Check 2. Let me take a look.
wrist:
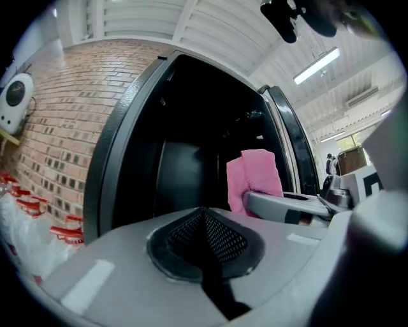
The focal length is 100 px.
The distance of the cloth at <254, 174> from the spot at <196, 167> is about 34 centimeters.
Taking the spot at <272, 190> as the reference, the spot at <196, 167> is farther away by 33 centimeters.
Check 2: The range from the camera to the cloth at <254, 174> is 12 centimeters.
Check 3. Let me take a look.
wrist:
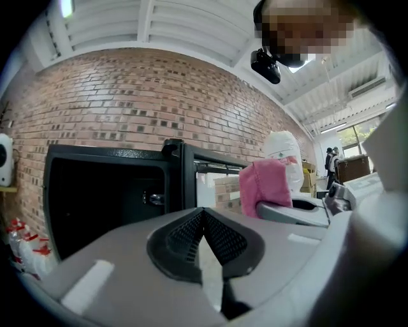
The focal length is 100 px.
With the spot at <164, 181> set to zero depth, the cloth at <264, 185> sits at -7 centimeters.
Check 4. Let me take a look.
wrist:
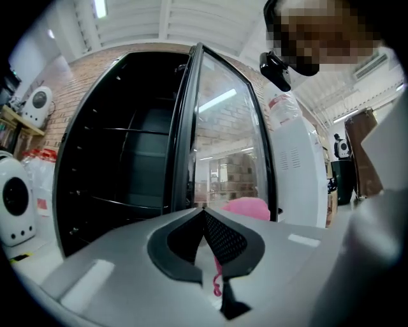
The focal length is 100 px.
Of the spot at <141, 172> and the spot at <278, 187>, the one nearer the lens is the spot at <141, 172>.
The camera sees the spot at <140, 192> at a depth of 41 centimeters.
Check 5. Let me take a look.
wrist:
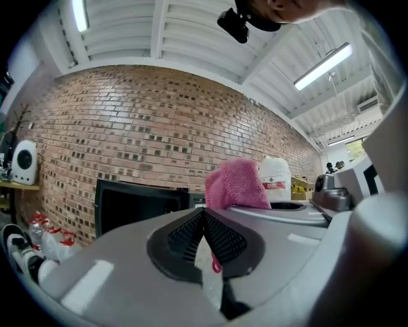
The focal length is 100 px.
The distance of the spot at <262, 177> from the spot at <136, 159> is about 102 centimeters.
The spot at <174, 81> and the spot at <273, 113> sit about 177 centimeters from each other.
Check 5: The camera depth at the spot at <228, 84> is 121 centimeters.
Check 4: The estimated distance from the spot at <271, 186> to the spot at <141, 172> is 58 centimeters.
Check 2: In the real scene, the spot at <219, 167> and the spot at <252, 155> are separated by 35 centimeters, point to point.
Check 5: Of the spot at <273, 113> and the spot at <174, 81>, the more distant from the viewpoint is the spot at <273, 113>.
